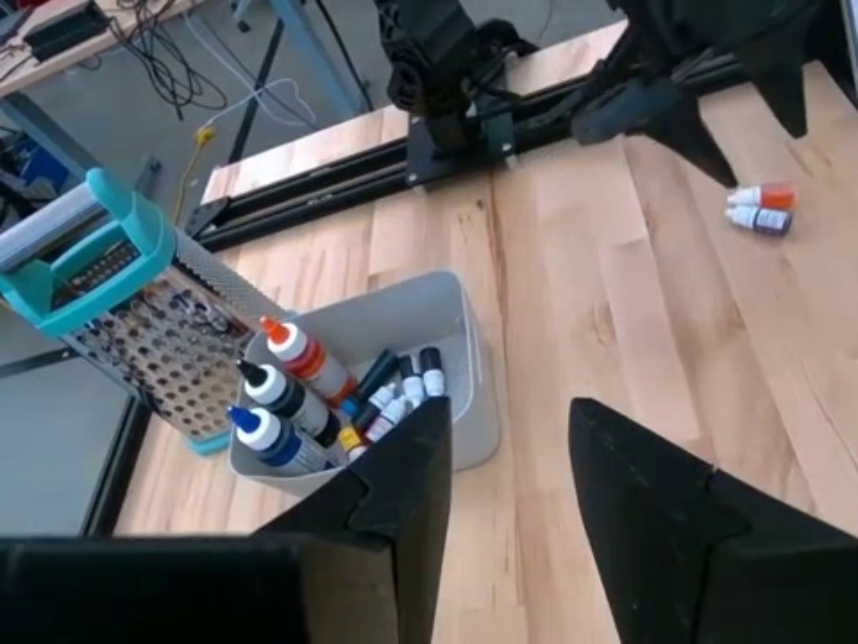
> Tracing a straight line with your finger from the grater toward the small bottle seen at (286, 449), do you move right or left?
right
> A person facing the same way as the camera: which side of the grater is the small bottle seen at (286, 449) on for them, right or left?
right
